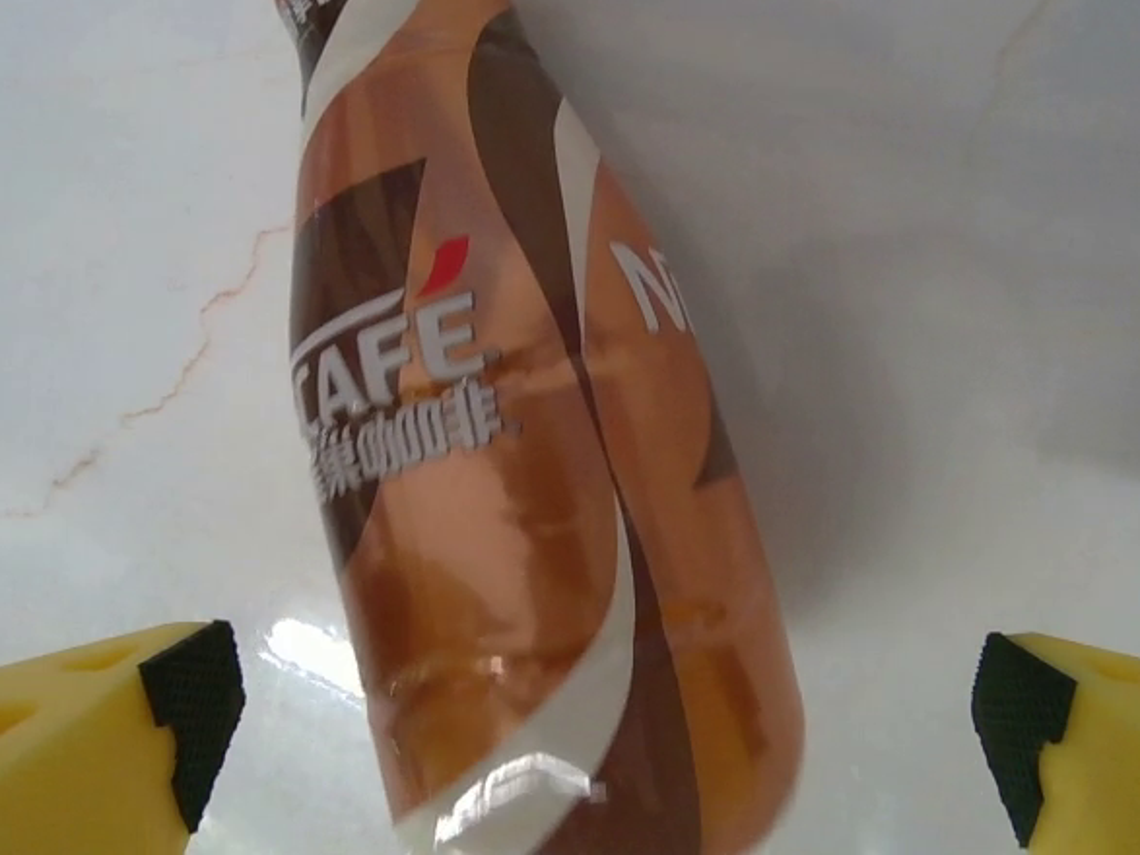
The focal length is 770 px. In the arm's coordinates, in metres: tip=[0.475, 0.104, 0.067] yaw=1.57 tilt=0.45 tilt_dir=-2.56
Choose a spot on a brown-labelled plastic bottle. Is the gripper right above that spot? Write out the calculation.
Brown-labelled plastic bottle: pixel (525, 447)
Where the gripper would land: (609, 661)
Error right in the picture ≈ -0.008 m
Error up in the picture ≈ 0.027 m
Picture right, in the arm's axes = (cos(yaw), sin(yaw)) = (cos(1.57), sin(1.57)) = (0.001, 1.000)
Picture up, in the arm's axes = (-sin(yaw), cos(yaw)) = (-1.000, 0.001)
Move = error right × picture right + error up × picture up = -0.008 × (0.001, 1.000) + 0.027 × (-1.000, 0.001) = (-0.027, -0.008) m
Target = tip + move = (0.475, 0.104) + (-0.027, -0.008) = (0.448, 0.096) m
Length of the move = √((-0.027)² + (-0.008)²) = 0.028 m
Lined up (within 0.02 m)? 0.028 ≥ 0.02, so no
